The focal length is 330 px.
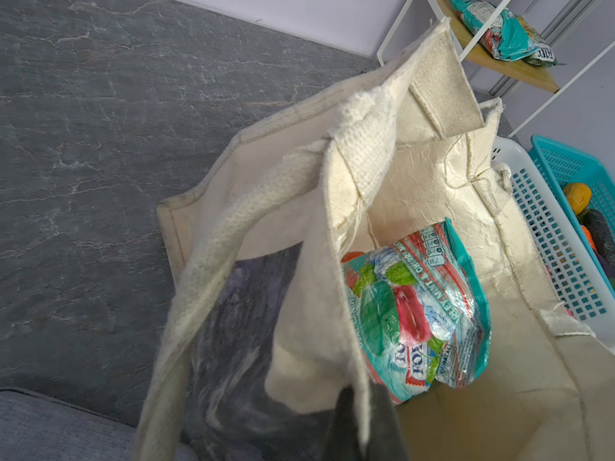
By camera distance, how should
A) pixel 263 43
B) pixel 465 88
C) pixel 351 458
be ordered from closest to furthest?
pixel 351 458 < pixel 465 88 < pixel 263 43

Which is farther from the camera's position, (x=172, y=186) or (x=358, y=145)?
(x=172, y=186)

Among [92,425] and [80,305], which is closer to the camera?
[92,425]

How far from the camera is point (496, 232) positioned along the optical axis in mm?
281

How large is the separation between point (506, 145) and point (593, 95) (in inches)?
15.11

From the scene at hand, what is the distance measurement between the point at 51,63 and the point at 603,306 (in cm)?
78.1

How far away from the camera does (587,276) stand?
0.440 m

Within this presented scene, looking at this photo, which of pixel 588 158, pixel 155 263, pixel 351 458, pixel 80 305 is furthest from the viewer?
pixel 588 158

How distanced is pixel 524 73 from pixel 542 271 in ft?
1.498

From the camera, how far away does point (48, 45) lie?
43.2cm

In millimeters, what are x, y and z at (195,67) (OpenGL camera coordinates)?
(-157, 221, -496)

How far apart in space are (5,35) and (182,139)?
209 mm

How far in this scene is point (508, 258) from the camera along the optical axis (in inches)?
11.25

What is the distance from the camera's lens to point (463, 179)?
27.1cm

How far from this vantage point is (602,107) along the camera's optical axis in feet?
2.133

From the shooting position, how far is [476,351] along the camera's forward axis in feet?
0.689

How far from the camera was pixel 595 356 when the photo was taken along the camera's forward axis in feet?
0.698

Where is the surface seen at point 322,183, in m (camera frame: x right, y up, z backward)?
(0.005, 0.014, -0.099)

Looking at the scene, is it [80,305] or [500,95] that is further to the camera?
[500,95]

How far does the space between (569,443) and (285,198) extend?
0.245 meters

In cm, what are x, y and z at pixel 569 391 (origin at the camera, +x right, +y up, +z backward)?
(19.1, -11.0, -21.4)

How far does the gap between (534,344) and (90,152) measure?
46.8cm

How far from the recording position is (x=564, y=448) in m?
0.194
